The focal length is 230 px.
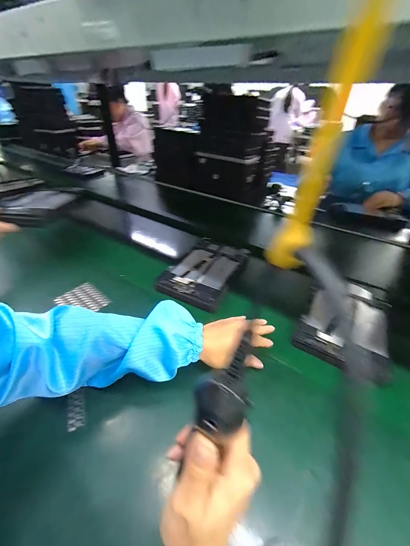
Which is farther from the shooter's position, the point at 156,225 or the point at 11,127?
the point at 11,127

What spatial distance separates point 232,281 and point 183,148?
0.760 m

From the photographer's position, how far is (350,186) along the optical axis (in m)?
1.130

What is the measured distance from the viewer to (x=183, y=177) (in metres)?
1.086

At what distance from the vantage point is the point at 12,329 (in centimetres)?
26.6

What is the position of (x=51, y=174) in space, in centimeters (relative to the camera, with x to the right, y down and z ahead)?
(-80.0, -51.8, 118.6)

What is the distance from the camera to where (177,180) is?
3.639 ft

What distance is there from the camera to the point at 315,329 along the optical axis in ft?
1.403

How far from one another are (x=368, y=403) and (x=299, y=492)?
0.545ft

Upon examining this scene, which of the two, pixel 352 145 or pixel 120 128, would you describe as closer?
pixel 352 145

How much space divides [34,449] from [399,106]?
1.411 meters

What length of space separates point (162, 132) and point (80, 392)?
1.105m

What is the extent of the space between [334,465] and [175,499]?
307 millimetres

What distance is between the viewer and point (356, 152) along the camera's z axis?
102.6 cm

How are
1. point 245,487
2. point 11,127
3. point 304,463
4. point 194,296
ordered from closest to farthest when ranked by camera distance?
point 245,487 → point 304,463 → point 194,296 → point 11,127

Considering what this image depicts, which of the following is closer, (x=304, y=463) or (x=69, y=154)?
(x=304, y=463)

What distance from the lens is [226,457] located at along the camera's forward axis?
17.7 cm

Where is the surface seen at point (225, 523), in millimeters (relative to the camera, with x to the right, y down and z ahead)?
(15, 181, 163)

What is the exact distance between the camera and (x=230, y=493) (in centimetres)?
16.7

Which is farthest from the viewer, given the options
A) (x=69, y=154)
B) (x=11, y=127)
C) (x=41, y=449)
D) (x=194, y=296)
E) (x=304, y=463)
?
(x=11, y=127)

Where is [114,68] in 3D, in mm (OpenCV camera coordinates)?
(-192, -435, 482)

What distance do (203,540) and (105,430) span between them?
0.808 feet

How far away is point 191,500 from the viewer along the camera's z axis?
158 mm
